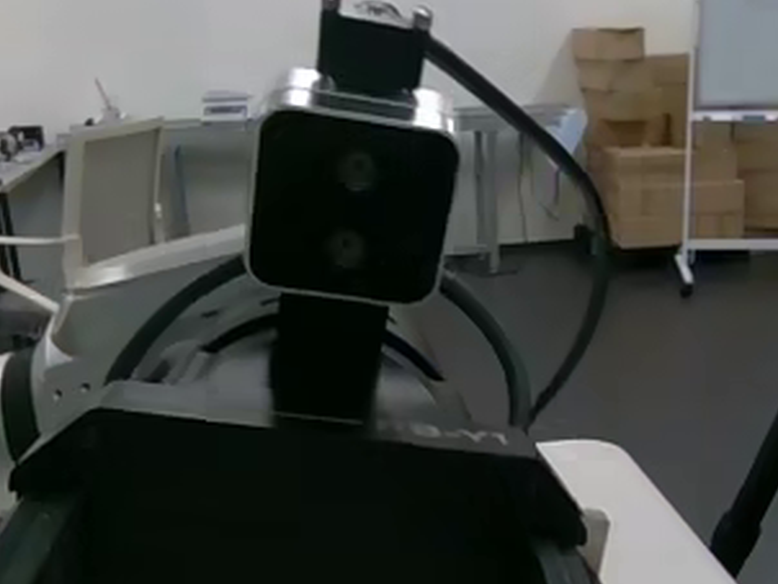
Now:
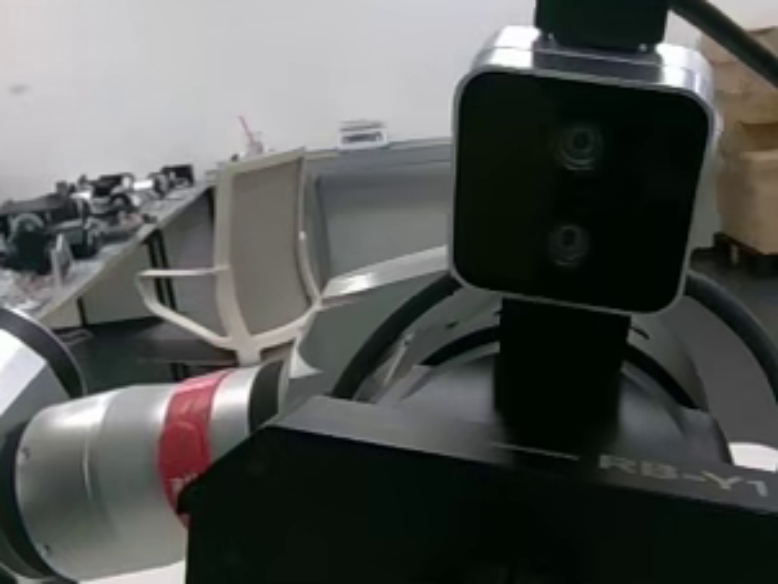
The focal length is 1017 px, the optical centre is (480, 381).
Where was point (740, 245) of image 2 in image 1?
[600, 238]
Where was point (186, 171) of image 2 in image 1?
[36, 132]
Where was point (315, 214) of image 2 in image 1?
[173, 186]
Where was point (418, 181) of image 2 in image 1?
hidden
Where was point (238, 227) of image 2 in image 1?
[88, 196]
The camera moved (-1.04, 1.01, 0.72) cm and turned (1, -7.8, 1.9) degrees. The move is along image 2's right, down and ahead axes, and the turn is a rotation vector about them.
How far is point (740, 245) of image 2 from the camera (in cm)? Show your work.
In image 1: (600, 238)
Lens distortion: small
Without the rotation = (600, 238) rotated by (-1, 7.8, -1.9) degrees = (738, 246)
Disparity in x = 738 − 740 = -2 px, too small to triangulate
Estimated depth ≈ 488.8 cm
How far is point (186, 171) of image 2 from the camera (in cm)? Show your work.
In image 1: (36, 132)
Lens distortion: small
Without the rotation = (36, 132) rotated by (-1, 7.8, -1.9) degrees = (187, 174)
Disparity in y = 174 − 171 = 3 px, too small to triangulate
Estimated depth ≈ 470.4 cm
